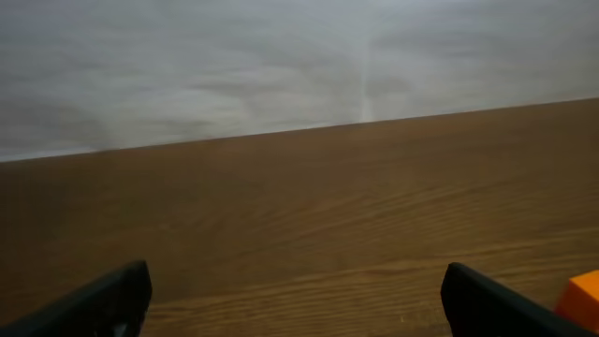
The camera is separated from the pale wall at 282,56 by 57.6 cm.
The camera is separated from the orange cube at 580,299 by 20.9 cm.
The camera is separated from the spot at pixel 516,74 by 66.6 cm.
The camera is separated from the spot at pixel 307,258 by 33.3 cm.
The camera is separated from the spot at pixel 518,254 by 32.2 cm.
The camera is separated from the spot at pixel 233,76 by 58.1 cm.
